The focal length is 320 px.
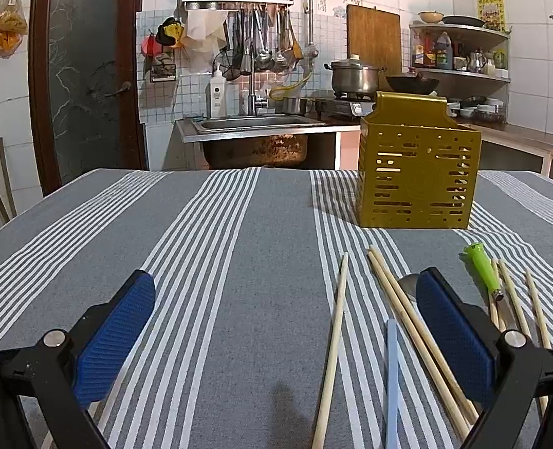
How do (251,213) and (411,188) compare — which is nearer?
(411,188)

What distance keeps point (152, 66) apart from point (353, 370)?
60.88 inches

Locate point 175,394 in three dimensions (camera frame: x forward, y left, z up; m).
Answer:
(0.172, 0.063, -0.109)

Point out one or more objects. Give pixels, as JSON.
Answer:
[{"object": "spoon", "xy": [389, 448]}]

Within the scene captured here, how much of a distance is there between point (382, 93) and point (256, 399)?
386 millimetres

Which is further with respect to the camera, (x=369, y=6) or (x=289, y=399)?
(x=369, y=6)

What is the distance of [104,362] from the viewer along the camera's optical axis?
0.075 metres

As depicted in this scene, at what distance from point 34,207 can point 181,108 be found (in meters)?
1.263

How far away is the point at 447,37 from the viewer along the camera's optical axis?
1.656m

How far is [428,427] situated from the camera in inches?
5.55

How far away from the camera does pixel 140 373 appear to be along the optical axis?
0.183 metres

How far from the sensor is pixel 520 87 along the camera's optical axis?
1523mm

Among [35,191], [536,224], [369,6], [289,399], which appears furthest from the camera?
[369,6]

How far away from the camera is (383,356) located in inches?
7.84

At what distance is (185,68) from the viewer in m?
1.441

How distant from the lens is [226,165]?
4.096ft

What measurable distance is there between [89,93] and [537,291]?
5.951 feet

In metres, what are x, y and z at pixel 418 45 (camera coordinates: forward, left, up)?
(1.789, -0.991, 1.213)
